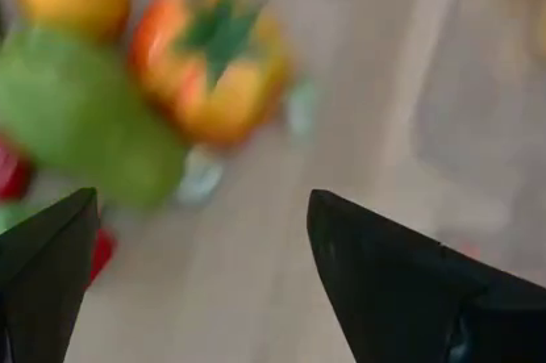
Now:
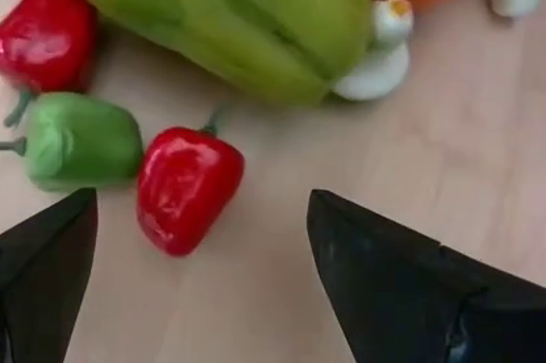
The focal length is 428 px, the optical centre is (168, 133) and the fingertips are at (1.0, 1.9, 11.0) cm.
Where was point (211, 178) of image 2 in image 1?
[97, 249]
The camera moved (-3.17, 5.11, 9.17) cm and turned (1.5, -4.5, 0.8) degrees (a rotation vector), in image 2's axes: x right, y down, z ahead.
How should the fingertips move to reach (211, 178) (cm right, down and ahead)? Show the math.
Same point in image 1: (97, 249)
Lens distortion: small
With the camera's turn undone = (97, 249) rotated by (-1.5, 4.5, -0.8) degrees = (132, 261)
Shift in y = 261 - 178 = 83 px
Pixels from centre = 261 - 133 = 128 px
Depth = (focal length × move down - pixels from centre × move ahead) / shift = (428 × 5.11 - 128 × 9.17) / 83 = (2187.08 - 1173.76) / 83 = 1013.32 / 83 = 12.2 cm
Right of the camera = (x - centre x) × depth / focal length = (211 - 168) × 12.2 / 428 = 1.2 cm
Down from the camera = (y - centre y) × depth / focal length = (178 - 133) × 12.2 / 428 = 1.3 cm
Offset = (right, down, depth) - fingertips = (1.2, 1.3, 12.2) - (1.0, 1.9, 11.0) = (0.2, -0.6, 1.2) cm
Between the fingers? maybe
